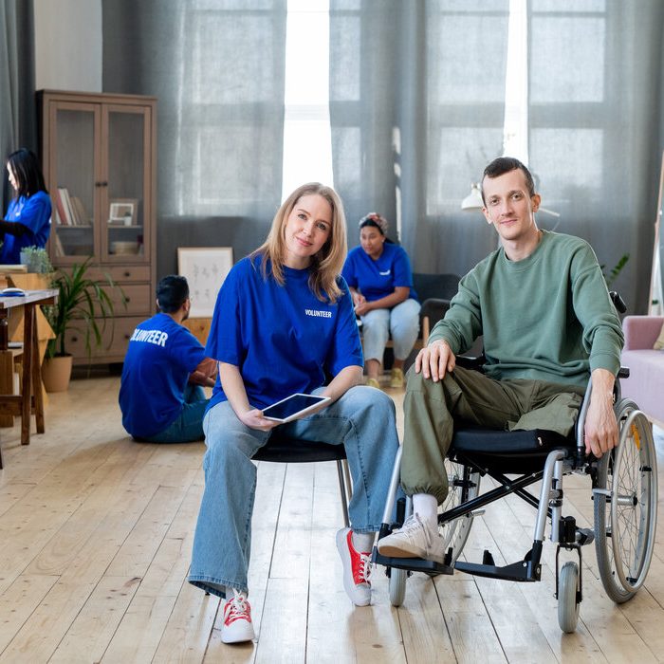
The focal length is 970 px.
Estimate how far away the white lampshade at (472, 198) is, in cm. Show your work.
Edges: (473, 183), (473, 210)
Actual span: about 17.6 cm
Span in pixels = 210 - 183 = 27 px
Depth = focal length * actual span / span in pixels = 970 * 17.6 / 27 = 632.3 cm
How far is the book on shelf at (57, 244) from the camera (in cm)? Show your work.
Edges: (53, 232), (62, 257)
Actual span: about 16.3 cm
Span in pixels = sqrt((62 - 53)^2 + (257 - 232)^2) = 27 px
Depth = focal length * actual span / span in pixels = 970 * 16.3 / 27 = 585.6 cm
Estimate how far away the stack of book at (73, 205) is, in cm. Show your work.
Edges: (67, 188), (67, 226)
Actual span: about 23.2 cm
Span in pixels = 226 - 188 = 38 px
Depth = focal length * actual span / span in pixels = 970 * 23.2 / 38 = 592.2 cm
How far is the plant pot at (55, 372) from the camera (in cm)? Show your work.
Edges: (57, 356), (57, 393)
Actual span: about 21.1 cm
Span in pixels = 393 - 356 = 37 px
Depth = focal length * actual span / span in pixels = 970 * 21.1 / 37 = 553.2 cm
